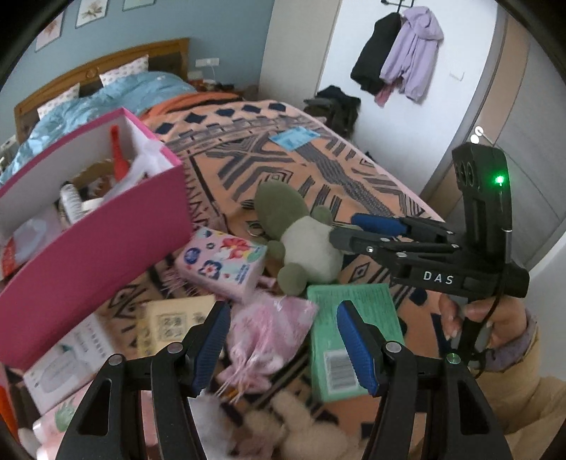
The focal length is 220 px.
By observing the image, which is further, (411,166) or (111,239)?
(411,166)

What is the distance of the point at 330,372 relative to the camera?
164 millimetres

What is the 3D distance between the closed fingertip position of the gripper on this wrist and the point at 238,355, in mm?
67

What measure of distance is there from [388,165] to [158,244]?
1534 mm

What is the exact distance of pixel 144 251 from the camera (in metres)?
0.175

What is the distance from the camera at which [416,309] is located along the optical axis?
0.778 ft

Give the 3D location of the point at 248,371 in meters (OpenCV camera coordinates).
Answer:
(-0.028, 0.094, 0.151)

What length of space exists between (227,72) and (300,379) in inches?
98.64

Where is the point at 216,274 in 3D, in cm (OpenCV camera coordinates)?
(-6.1, 2.2, 18.8)

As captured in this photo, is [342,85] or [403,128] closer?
[403,128]

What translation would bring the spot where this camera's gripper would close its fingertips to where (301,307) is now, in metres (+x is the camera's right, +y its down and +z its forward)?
(0.015, 0.015, 0.054)

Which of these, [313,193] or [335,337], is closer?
[335,337]

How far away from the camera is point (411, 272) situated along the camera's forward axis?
0.418ft

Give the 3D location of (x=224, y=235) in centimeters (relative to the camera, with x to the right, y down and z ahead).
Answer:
(-6.1, -1.5, 22.0)

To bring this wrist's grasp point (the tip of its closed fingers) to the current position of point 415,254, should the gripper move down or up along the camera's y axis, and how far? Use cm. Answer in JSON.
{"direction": "up", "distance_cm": 3.1}

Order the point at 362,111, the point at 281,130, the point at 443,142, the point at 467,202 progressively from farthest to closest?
1. the point at 362,111
2. the point at 443,142
3. the point at 281,130
4. the point at 467,202

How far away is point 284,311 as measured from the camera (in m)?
0.179

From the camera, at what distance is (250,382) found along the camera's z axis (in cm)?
14.7

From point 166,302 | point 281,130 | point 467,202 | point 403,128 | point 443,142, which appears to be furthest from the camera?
point 403,128

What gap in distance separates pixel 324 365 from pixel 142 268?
7.63 inches

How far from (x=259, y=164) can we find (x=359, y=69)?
53.08 inches

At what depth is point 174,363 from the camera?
63 millimetres

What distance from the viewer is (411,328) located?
0.221 metres

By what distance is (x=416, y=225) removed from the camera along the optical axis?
0.564ft

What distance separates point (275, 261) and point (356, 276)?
104 millimetres

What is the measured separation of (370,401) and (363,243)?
154mm

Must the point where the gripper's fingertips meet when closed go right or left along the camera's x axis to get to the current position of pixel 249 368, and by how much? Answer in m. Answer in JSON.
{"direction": "left", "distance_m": 0.027}
